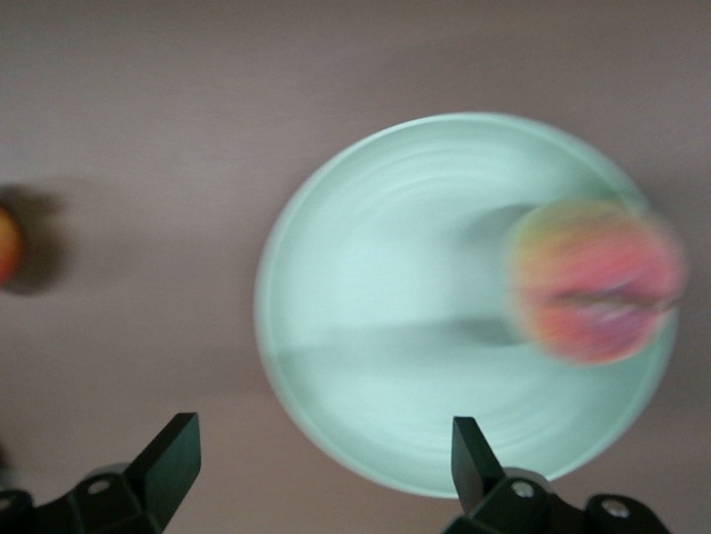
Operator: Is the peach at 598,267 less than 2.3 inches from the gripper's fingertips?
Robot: no
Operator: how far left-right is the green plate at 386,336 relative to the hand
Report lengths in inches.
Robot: The left/right displacement of the green plate at 386,336 relative to the tool tip is 1.2 inches to the right.
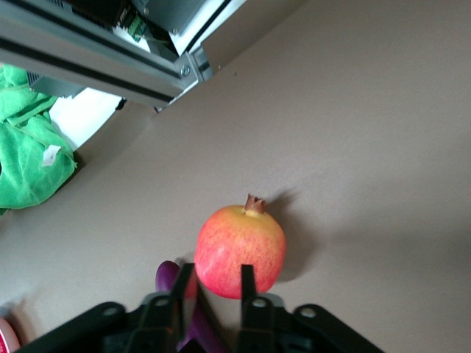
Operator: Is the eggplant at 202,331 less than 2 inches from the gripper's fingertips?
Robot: no
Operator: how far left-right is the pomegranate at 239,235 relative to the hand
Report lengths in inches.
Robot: The left/right displacement of the pomegranate at 239,235 relative to the tool tip is 0.5 inches to the right.
